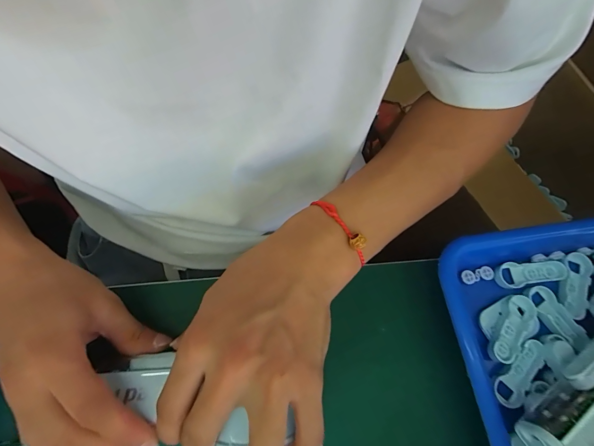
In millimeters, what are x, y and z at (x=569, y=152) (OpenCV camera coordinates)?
(587, -151, 661)

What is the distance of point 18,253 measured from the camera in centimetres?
19.4

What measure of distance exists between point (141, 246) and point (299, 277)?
7.81 inches

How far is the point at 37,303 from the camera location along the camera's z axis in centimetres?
17.7

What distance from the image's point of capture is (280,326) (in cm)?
15.2

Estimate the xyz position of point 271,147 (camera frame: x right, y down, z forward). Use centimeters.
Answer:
(-1.6, -4.8, 19.3)

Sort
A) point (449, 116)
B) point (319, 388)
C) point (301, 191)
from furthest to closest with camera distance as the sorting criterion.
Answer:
point (301, 191) > point (449, 116) > point (319, 388)

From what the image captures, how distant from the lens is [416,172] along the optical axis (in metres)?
0.188

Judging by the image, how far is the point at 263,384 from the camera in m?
0.141

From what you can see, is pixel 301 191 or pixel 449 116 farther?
pixel 301 191

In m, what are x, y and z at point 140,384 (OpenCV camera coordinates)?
(-0.096, 0.099, 0.189)

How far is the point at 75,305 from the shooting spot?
0.183m

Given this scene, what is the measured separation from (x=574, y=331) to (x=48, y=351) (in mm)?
331

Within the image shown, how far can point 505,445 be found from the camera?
17.9 centimetres

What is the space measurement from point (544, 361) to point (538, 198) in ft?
1.377

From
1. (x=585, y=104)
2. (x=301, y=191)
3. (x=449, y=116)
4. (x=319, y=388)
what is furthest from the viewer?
(x=585, y=104)

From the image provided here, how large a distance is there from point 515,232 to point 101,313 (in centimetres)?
28.7

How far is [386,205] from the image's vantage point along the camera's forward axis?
0.655 ft

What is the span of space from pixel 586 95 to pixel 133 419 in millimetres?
803

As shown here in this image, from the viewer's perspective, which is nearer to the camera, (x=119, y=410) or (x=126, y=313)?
(x=119, y=410)

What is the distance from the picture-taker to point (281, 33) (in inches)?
5.68

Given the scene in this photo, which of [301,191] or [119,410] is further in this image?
[301,191]

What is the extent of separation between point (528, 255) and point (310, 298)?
7.27 inches
